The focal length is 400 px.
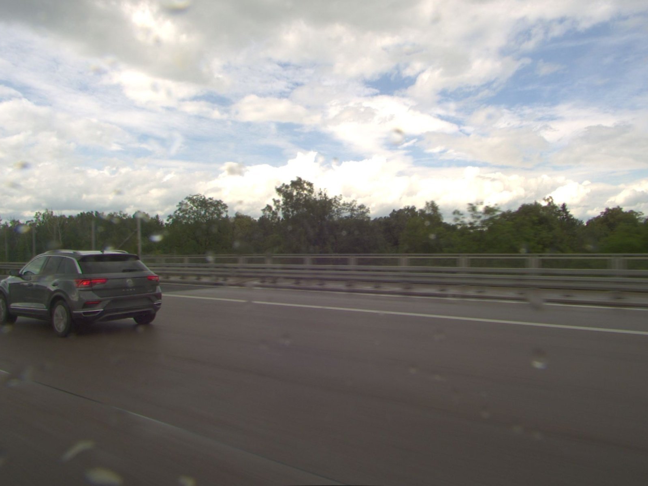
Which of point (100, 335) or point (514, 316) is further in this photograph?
point (514, 316)

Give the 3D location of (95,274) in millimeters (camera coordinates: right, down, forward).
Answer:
(-3917, 520, 6894)

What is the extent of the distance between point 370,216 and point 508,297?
183 feet

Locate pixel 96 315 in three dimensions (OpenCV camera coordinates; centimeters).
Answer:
(-378, 116, 666)

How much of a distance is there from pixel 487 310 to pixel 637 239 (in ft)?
80.2

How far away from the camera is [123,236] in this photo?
2956cm

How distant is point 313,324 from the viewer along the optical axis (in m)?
8.22

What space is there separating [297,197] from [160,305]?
177 ft

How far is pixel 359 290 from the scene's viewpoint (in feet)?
51.2

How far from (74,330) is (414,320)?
22.5 ft

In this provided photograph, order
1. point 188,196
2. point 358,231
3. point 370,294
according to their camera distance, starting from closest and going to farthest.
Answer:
1. point 370,294
2. point 358,231
3. point 188,196

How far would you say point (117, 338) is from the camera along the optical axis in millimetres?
6877

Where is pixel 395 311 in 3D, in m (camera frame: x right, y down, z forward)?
(1.84, 1.69, 10.21)

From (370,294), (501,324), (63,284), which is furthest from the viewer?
(370,294)

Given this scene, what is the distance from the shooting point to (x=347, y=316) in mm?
9392

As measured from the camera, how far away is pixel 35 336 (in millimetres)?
7203

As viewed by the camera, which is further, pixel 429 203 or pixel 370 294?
pixel 429 203

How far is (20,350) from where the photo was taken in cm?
613

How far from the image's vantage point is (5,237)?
4054 cm

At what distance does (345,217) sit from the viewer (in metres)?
74.6

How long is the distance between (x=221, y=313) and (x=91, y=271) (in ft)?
11.8

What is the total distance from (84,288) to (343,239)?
211 ft

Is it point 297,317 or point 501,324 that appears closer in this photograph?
point 501,324
